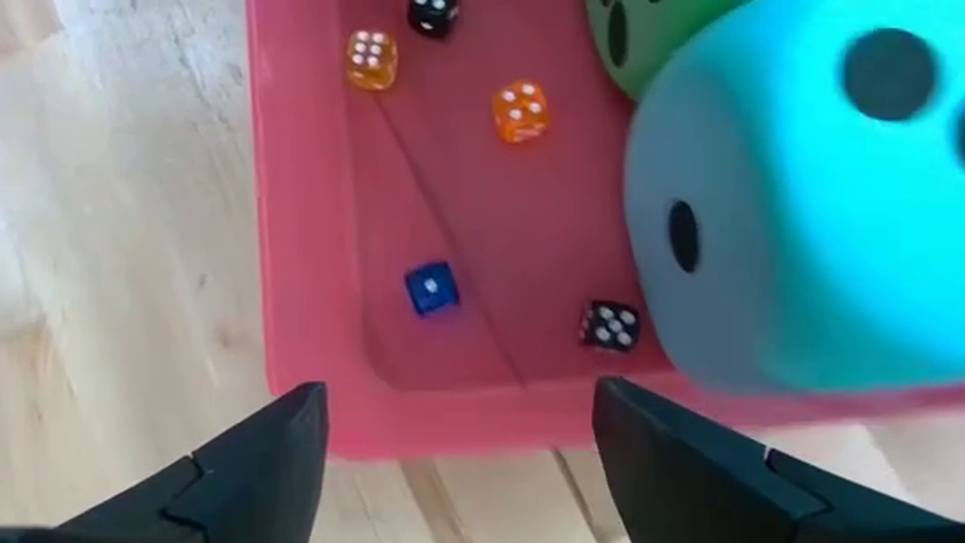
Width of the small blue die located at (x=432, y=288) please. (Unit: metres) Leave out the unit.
0.013
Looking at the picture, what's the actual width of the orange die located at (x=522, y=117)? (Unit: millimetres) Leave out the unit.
17
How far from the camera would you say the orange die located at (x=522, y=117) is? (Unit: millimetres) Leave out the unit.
178
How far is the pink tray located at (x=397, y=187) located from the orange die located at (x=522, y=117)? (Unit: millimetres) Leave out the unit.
45
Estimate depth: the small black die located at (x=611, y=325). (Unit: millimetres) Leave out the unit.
172
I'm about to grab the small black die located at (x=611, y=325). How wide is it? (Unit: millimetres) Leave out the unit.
16
